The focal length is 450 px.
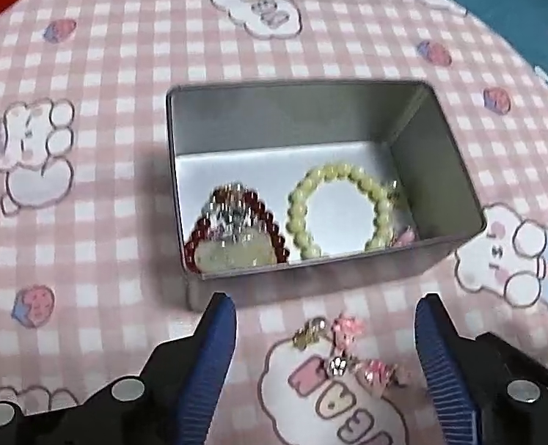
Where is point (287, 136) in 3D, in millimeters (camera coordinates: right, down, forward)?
(8, -51, 264)

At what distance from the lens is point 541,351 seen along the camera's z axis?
0.251 m

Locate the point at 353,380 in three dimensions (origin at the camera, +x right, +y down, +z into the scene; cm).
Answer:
(4.1, 8.6, 22.9)

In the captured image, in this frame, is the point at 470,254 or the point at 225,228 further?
the point at 470,254

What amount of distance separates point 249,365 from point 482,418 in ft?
0.543

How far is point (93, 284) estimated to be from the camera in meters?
0.227

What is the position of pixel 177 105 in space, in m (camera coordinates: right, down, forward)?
(-0.048, -0.057, 0.215)

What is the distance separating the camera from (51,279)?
223 mm

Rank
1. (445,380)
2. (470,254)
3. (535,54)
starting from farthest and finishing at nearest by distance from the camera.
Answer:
1. (535,54)
2. (470,254)
3. (445,380)

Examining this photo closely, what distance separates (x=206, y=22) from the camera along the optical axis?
1.025ft

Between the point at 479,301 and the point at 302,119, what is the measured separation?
0.513 feet

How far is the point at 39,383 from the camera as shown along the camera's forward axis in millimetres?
201

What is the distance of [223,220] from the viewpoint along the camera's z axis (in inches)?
9.78

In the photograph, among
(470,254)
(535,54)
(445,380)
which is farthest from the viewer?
(535,54)

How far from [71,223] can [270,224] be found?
114 millimetres

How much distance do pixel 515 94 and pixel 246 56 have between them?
0.233 meters

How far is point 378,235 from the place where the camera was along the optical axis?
0.259 metres

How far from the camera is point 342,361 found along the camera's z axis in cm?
23.0

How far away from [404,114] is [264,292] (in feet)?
0.453

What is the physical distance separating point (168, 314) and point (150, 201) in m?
0.066

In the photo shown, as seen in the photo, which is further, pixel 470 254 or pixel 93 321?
pixel 470 254

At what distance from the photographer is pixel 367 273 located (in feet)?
0.726

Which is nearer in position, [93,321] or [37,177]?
[93,321]
